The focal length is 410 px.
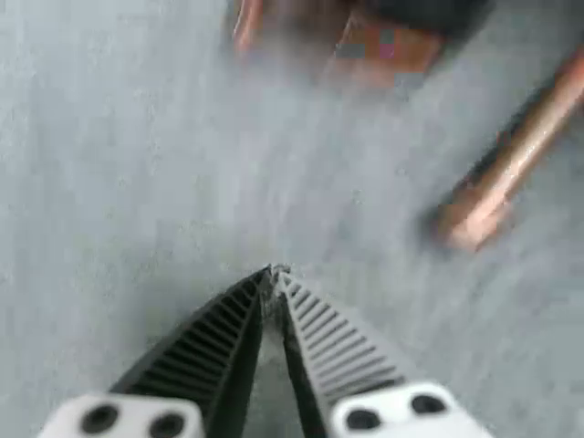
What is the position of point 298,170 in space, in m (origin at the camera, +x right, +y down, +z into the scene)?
(0.003, -0.018, 0.147)

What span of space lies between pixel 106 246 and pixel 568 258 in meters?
0.172

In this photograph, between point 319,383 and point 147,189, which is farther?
point 147,189

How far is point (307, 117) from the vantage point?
0.147 m

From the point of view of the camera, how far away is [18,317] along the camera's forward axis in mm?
202

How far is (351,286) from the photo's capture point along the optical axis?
0.136 metres

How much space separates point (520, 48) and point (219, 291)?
12.7 cm

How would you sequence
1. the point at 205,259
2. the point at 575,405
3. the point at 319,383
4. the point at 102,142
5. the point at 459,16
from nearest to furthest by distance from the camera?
the point at 319,383 < the point at 575,405 < the point at 459,16 < the point at 205,259 < the point at 102,142

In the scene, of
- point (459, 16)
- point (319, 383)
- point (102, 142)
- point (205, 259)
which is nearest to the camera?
point (319, 383)

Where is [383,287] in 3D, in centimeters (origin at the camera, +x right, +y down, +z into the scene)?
(3.0, 2.2, 13.2)

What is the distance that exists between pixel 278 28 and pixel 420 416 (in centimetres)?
13.7

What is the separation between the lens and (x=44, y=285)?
0.644 feet

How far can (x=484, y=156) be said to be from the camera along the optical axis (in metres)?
0.123

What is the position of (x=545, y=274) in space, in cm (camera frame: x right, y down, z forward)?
(7.0, 1.5, 11.4)

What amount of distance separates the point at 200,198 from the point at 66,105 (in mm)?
93

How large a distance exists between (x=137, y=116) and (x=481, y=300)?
0.152 metres

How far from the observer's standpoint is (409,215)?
0.130m

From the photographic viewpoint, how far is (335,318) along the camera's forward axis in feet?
0.343

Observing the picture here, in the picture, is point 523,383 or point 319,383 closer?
point 319,383

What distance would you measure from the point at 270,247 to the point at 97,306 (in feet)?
0.290

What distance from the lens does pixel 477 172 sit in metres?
0.123

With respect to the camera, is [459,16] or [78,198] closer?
[459,16]

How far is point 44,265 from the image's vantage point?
7.76 inches
